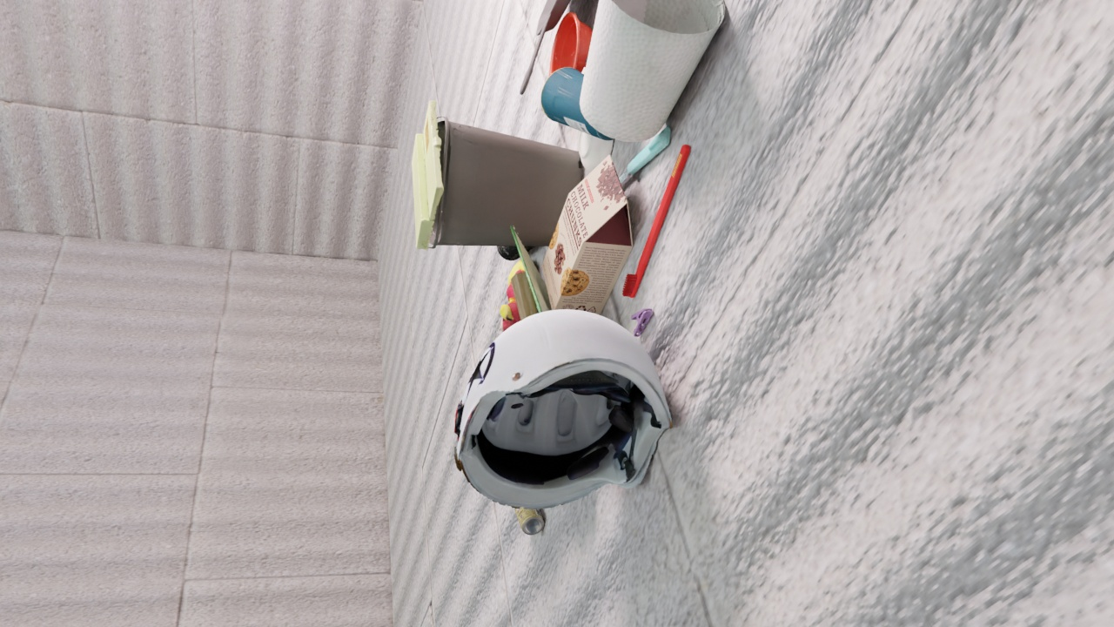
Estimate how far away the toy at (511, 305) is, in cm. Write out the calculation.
Edge pixels: (516, 261), (509, 327)
Real size ≈ 11.7 cm
Apparent size = √((516 - 509)² + (327 - 261)²) = 66 px
Focal length ≈ 800 px
Depth = focal length · real size / apparent size = 800 · 11.7 / 66 = 141.8 cm
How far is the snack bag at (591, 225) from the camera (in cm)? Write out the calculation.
Edge pixels: (610, 157), (552, 307)
Real size ≈ 21.6 cm
Apparent size = √((610 - 552)² + (307 - 157)²) = 161 px
Depth = focal length · real size / apparent size = 800 · 21.6 / 161 = 107.3 cm
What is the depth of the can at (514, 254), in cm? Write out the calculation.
Edge pixels: (496, 250), (537, 250)
Real size ≈ 7.4 cm
Apparent size = 537 - 496 = 41 px
Depth = focal length · real size / apparent size = 800 · 7.4 / 41 = 144.4 cm
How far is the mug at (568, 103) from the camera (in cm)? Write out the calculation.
Edge pixels: (570, 67), (604, 140)
Real size ≈ 10.9 cm
Apparent size = √((604 - 570)² + (140 - 67)²) = 81 px
Depth = focal length · real size / apparent size = 800 · 10.9 / 81 = 107.7 cm
